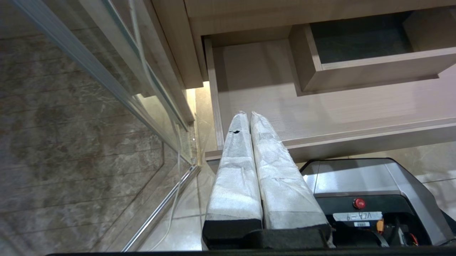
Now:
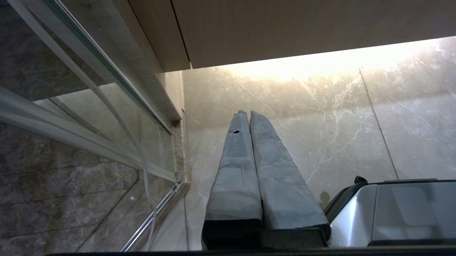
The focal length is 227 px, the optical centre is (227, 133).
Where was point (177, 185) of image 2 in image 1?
[192, 167]
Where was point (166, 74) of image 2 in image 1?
[187, 90]
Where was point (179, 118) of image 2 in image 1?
[193, 120]
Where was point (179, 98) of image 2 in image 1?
[192, 105]
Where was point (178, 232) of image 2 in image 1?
[193, 201]
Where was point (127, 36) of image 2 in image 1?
[172, 73]
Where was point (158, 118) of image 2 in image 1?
[181, 120]
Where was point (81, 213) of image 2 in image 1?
[123, 187]
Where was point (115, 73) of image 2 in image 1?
[164, 94]
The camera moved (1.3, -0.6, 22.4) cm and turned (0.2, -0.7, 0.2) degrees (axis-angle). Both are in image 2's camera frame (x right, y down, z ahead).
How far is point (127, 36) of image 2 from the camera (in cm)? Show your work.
Same point in image 1: (172, 73)
Lens distortion: small
With the camera's turn undone = (172, 73) rotated by (-0.2, 0.7, -0.2) degrees = (175, 74)
Disparity in x = 175 - 127 = 48 px
Pixels from centre = 175 - 227 = -52 px
Depth = (focal length * move right - pixels from centre * move ahead) / disparity = (227 * 1.3 - (-52) * 22.4) / 48 = (295.1 - (-1164.8)) / 48 = 1459.9 / 48 = 30.4 cm
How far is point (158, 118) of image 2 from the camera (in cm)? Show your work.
Same point in image 1: (181, 120)
Lens distortion: small
With the camera's turn undone = (181, 120) rotated by (-0.2, 0.7, -0.2) degrees = (184, 121)
Disparity in x = 184 - 158 = 26 px
Pixels from centre = 184 - 227 = -43 px
Depth = (focal length * move right - pixels from centre * move ahead) / disparity = (227 * 1.3 - (-43) * 22.4) / 26 = (295.1 - (-963.2)) / 26 = 1258.3 / 26 = 48.4 cm
